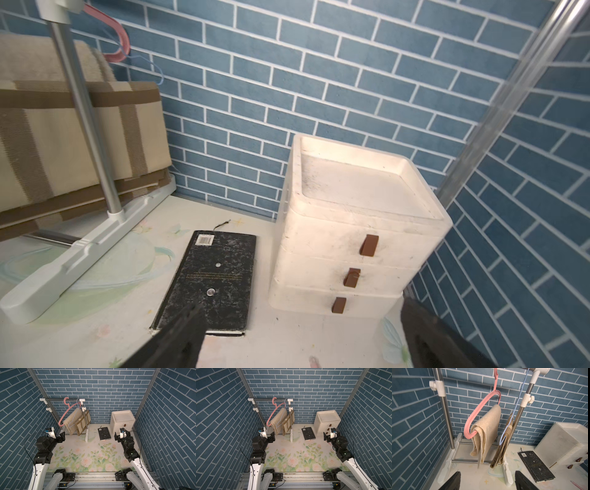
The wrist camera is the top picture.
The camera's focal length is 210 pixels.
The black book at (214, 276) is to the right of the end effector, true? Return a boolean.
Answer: False
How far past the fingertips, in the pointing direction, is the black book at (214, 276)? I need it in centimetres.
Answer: 24.4 centimetres.
